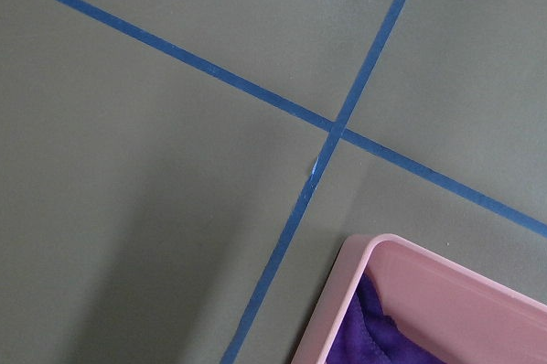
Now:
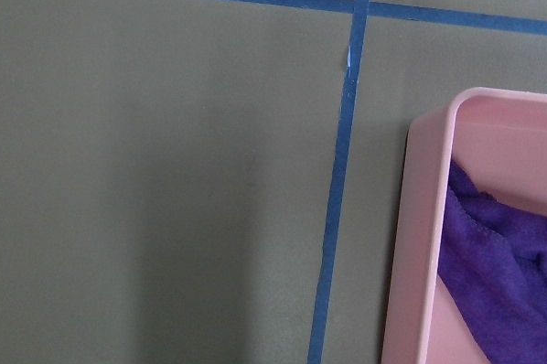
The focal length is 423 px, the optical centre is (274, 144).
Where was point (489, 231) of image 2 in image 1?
[380, 352]
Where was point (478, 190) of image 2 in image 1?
[384, 313]
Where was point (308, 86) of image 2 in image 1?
[274, 178]
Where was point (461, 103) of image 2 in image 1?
[379, 242]
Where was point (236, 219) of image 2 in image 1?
[175, 269]
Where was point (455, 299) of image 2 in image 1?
out of view
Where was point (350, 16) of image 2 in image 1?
[326, 133]
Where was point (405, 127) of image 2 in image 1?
[342, 239]
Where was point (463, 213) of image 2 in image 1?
[363, 329]
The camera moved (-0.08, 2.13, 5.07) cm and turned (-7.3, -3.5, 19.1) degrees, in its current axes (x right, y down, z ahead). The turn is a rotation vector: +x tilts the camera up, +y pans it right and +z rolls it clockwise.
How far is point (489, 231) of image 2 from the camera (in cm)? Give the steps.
Same point in image 1: (380, 352)
Lens distortion: small
Without the rotation = (380, 352) rotated by (7.3, 3.5, -19.1) degrees = (454, 245)
Parallax in x = 454 - 489 = -35 px
Pixels from centre = 454 - 274 = 180 px
Depth = (focal length · move right - pixels from centre · move ahead) / parallax = (423 · (-0.08) - 180 · 5.07) / (-35) = (-33.84 - 912.6) / (-35) = -946.44 / (-35) = 27.0 cm
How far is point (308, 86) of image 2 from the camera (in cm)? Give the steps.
Same point in image 1: (274, 178)
Lens distortion: small
Without the rotation = (274, 178) rotated by (7.3, 3.5, -19.1) degrees = (302, 119)
Parallax in y = 119 - 86 = 33 px
Pixels from centre = 119 - 144 = -25 px
Depth = (focal length · move down - pixels from centre · move ahead) / parallax = (423 · 2.13 - (-25) · 5.07) / 33 = (900.99 - (-126.75)) / 33 = 1027.74 / 33 = 31.1 cm
